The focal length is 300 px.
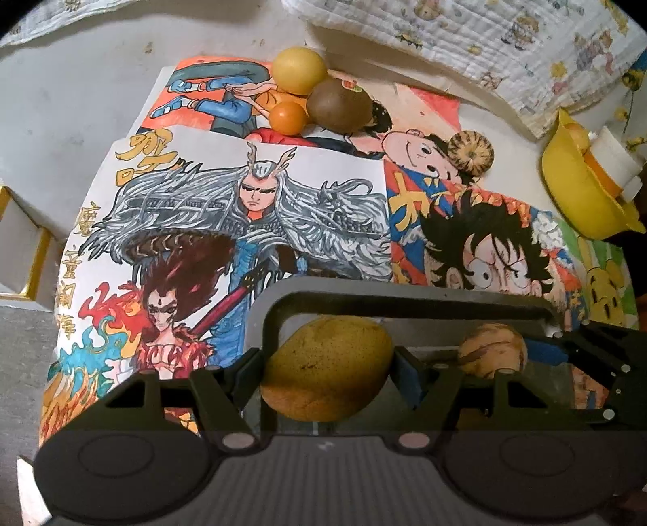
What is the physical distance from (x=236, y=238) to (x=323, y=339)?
10.9 cm

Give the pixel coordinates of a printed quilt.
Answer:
(485, 41)

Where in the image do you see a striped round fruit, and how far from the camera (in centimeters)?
(471, 154), 27.3 centimeters

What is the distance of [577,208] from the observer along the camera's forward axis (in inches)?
11.64

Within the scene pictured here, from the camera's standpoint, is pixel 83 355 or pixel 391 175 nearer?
pixel 83 355

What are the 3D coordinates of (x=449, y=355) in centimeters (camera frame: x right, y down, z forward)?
(9.4, 5.8, 21.2)

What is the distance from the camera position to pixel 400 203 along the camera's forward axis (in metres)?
0.253

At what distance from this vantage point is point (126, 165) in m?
0.192

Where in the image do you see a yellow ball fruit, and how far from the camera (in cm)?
(299, 70), 25.1 cm

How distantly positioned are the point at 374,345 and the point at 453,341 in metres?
0.116

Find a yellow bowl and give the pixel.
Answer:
(582, 194)

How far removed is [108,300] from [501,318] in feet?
1.029

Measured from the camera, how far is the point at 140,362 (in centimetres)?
16.0

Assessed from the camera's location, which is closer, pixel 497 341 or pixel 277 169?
pixel 497 341

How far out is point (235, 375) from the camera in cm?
10.9

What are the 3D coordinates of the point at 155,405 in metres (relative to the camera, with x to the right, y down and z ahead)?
(-0.048, 0.035, 0.068)

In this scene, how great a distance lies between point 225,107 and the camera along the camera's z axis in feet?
0.817

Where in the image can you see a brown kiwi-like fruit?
(338, 106)

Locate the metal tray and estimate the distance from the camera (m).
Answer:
[404,297], 0.207 m

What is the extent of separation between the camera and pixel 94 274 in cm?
16.0

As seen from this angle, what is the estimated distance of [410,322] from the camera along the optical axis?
0.215m

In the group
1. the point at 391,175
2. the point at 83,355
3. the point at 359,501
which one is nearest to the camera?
the point at 359,501

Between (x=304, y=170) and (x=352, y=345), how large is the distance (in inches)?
6.65
